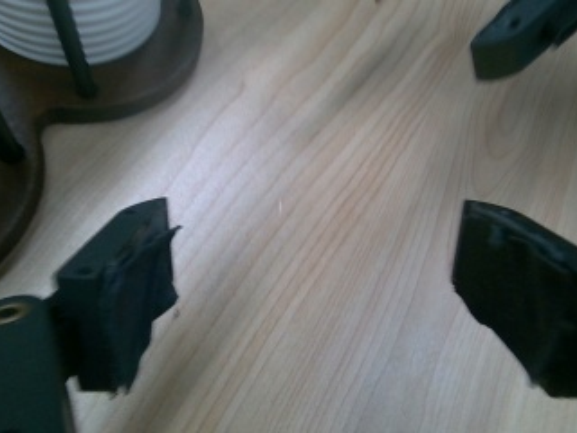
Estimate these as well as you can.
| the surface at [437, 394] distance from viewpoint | 157 millimetres |
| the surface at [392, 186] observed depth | 192 millimetres |
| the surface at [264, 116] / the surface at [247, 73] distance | 26 millimetres |
